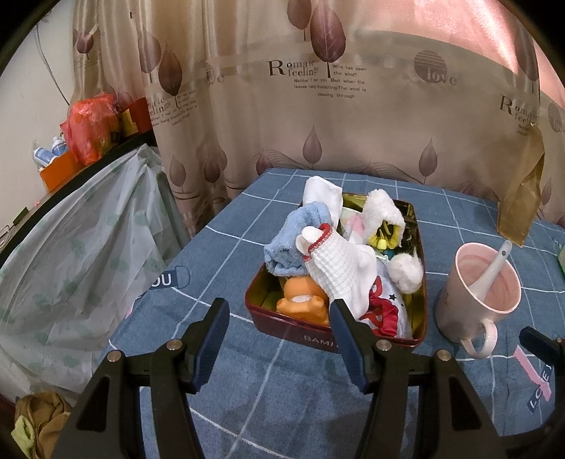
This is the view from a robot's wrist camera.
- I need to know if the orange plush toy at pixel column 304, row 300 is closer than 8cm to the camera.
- No
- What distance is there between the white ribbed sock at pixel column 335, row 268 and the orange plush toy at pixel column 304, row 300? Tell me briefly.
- Roughly 4.6cm in a straight line.
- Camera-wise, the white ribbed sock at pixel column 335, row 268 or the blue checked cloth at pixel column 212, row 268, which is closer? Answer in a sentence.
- The white ribbed sock is nearer the lens.
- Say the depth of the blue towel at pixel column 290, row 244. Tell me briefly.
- Close to 21.3cm.
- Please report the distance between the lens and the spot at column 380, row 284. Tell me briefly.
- Roughly 22.2cm from the viewpoint.
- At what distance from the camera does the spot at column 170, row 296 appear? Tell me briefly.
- 27.4cm, roughly.
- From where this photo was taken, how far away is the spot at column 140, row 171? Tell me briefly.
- Close to 56.4cm.
